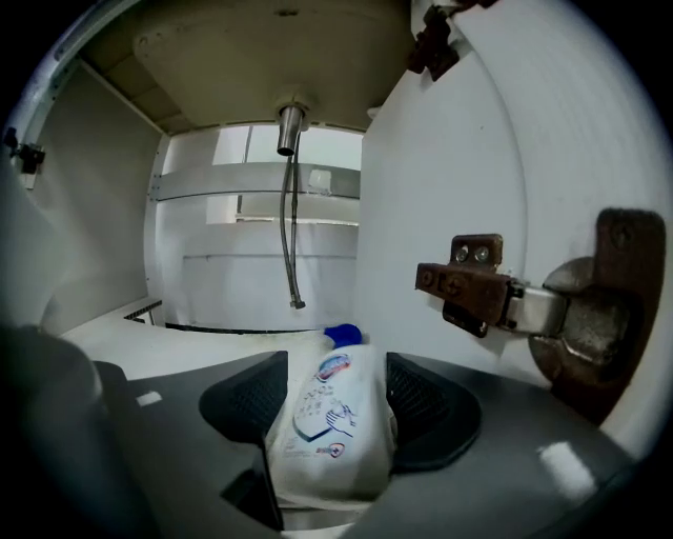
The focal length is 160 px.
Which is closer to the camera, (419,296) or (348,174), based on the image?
(419,296)

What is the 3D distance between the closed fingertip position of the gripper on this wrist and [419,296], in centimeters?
7.5

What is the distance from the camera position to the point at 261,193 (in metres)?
0.366

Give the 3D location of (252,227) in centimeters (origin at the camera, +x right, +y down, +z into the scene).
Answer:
(-23.8, -12.4, 40.8)

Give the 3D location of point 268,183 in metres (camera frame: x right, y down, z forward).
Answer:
(-0.177, -0.227, 0.359)

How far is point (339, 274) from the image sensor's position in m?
0.480

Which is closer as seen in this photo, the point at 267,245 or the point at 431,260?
the point at 431,260

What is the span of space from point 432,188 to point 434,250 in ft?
0.144

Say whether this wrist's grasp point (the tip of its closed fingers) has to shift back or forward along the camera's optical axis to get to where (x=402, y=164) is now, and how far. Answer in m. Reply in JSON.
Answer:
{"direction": "forward", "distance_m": 0.021}

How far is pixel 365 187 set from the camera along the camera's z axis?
0.722 ft

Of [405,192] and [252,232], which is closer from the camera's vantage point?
[405,192]

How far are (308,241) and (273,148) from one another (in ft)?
1.572

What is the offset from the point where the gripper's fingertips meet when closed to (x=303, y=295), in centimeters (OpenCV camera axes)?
(-9.7, 1.8, 37.0)

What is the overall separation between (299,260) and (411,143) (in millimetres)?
394

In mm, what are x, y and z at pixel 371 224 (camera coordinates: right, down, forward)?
(45, -62, 202)

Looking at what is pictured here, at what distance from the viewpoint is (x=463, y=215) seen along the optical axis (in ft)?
0.238

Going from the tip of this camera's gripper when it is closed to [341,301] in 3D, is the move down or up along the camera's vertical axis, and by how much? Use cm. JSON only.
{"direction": "down", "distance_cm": 4.1}

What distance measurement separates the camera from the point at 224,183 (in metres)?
0.339

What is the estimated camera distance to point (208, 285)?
16.47 inches

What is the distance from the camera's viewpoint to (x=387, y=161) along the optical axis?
0.153 metres

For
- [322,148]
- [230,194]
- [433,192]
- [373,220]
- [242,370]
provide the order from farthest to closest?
[322,148] → [230,194] → [373,220] → [433,192] → [242,370]

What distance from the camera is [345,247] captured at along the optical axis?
464 millimetres

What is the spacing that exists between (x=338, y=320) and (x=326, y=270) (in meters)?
0.177

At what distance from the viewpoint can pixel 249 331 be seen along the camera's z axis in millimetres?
471

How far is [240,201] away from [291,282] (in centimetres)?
43.4

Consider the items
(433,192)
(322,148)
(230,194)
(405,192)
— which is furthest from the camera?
(322,148)
